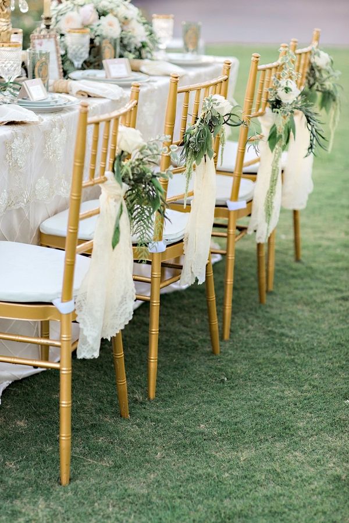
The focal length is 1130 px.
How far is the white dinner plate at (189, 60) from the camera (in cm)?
555.4
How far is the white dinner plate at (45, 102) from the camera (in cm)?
368.2
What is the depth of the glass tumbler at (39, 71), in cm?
380.3
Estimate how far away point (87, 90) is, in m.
4.109
